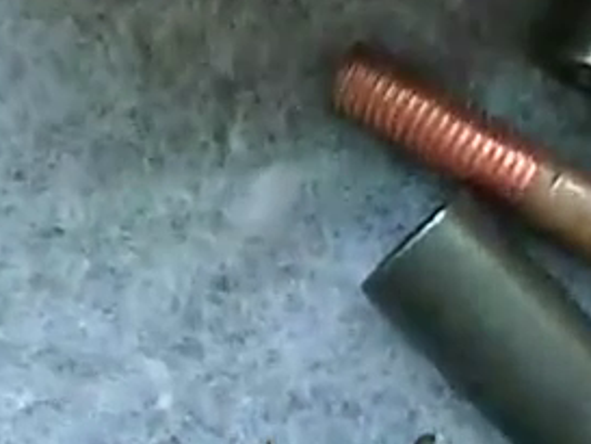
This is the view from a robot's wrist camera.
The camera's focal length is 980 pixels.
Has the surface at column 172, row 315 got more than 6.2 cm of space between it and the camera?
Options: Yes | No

Yes

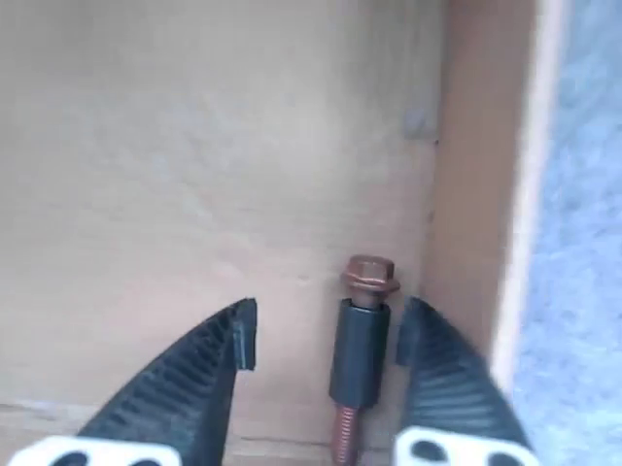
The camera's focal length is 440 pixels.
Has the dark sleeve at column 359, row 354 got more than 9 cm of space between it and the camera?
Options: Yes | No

Yes

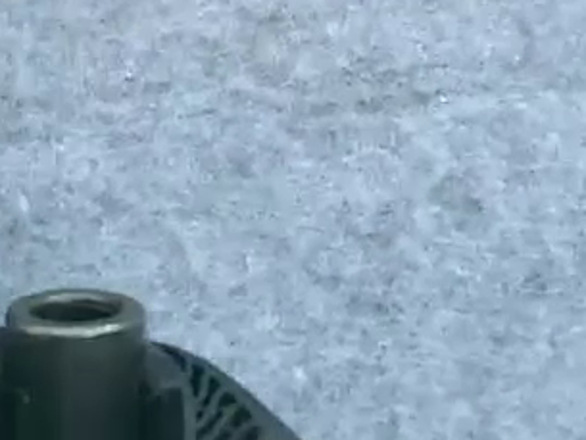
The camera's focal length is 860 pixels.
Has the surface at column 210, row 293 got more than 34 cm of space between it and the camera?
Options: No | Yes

No

